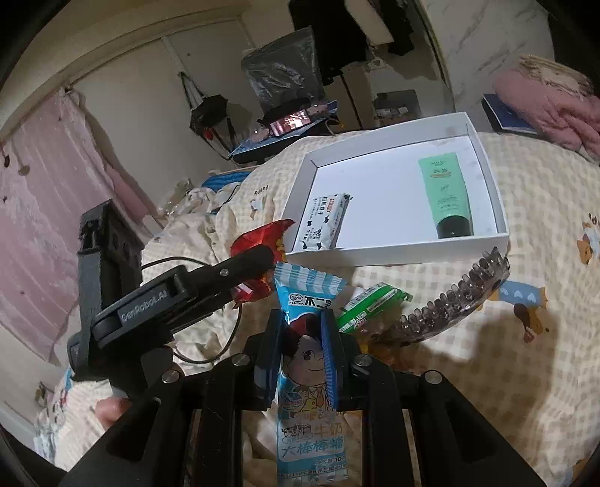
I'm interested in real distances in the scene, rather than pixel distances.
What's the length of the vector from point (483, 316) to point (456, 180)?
About 0.141 m

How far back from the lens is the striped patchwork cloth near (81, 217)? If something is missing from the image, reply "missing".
missing

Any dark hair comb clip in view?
Yes

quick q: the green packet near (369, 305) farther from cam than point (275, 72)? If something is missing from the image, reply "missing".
No

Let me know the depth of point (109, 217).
About 0.129 m

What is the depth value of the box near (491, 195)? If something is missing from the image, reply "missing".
About 0.167 m

